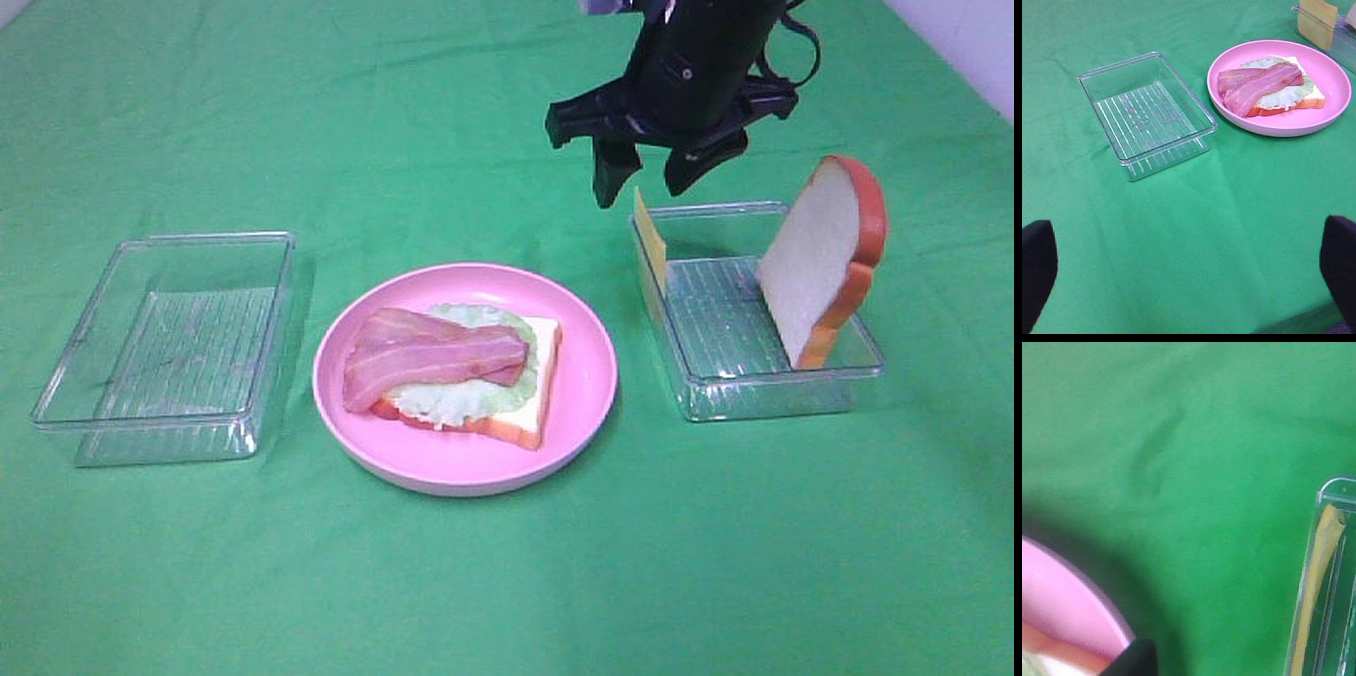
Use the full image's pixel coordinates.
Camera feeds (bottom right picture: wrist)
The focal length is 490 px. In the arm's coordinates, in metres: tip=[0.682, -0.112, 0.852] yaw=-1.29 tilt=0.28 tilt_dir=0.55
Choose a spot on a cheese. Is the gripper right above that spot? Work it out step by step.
Cheese: pixel (1306, 620)
Where the gripper would land: (1261, 585)
Gap right in the picture: about 0.021 m
Gap up in the picture: about -0.013 m
Picture right, in the arm's axes = (cos(yaw), sin(yaw)) = (cos(-1.29), sin(-1.29)) = (0.277, -0.961)
Picture up, in the arm's axes = (-sin(yaw), cos(yaw)) = (0.961, 0.277)
Move = gap right * picture right + gap up * picture up = 0.021 * (0.277, -0.961) + (-0.013) * (0.961, 0.277) = (-0.007, -0.024) m
Goal = tip + move = (0.682, -0.112) + (-0.007, -0.024) = (0.675, -0.136) m
Length of the move = sqrt((-0.007)^2 + (-0.024)^2) = 0.025 m
Lined up (within 0.02 m)? 0.025 >= 0.02, so no
